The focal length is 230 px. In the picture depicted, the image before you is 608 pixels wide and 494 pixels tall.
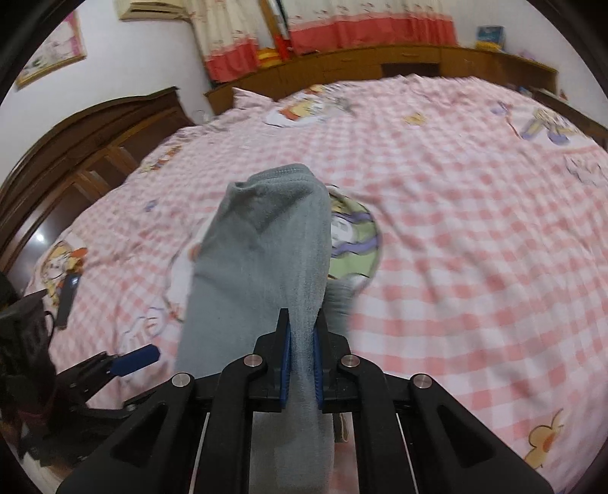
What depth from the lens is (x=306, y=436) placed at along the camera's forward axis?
79 millimetres

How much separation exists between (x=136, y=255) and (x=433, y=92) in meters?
0.881

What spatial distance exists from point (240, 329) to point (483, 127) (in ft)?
1.882

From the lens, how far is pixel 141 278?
0.343 meters

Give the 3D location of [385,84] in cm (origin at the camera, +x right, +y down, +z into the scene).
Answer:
(31.9, -67.0, 69.5)

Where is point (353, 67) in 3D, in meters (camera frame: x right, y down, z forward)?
(0.428, -1.626, 1.503)

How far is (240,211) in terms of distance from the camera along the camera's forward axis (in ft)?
0.543

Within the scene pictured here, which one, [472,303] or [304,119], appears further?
[304,119]

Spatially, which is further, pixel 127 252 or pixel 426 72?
pixel 426 72

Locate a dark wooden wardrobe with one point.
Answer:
(76, 151)

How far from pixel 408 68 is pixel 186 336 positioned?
2.340 metres

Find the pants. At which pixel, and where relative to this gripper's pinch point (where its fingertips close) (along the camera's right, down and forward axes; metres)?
(262, 266), offset (-0.027, -0.030, 0.016)

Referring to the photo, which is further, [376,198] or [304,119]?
[304,119]

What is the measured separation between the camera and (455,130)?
0.359 m

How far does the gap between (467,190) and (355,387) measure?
298mm

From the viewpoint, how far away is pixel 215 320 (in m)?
0.156

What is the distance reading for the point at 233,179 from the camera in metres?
0.450

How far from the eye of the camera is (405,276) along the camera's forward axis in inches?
8.44

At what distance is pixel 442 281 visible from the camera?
0.641ft
